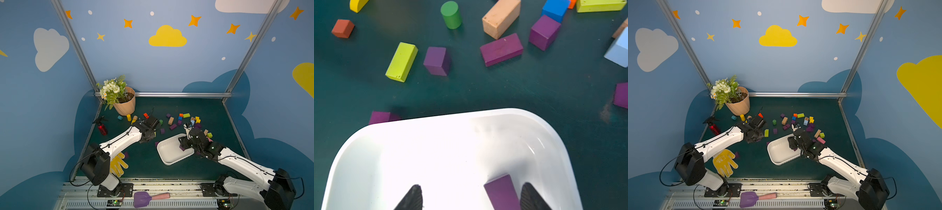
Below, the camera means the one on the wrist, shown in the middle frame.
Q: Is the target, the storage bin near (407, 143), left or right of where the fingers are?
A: Left
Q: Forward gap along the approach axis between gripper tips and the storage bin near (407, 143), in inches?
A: Approx. 5.2 in
